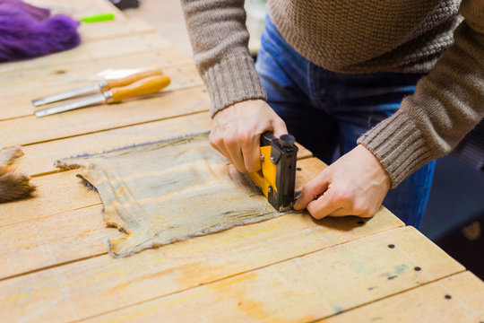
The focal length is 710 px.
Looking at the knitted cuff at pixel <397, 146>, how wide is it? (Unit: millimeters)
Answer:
92 millimeters
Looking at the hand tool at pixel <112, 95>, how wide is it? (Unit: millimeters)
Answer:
28 millimeters
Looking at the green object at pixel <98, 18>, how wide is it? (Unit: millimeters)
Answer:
16 millimeters
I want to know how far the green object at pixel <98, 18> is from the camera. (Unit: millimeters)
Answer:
1842 millimeters
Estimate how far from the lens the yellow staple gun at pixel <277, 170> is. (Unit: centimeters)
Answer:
108.8 centimeters
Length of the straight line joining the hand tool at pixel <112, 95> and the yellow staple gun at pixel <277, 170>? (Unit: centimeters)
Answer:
45.2 centimeters
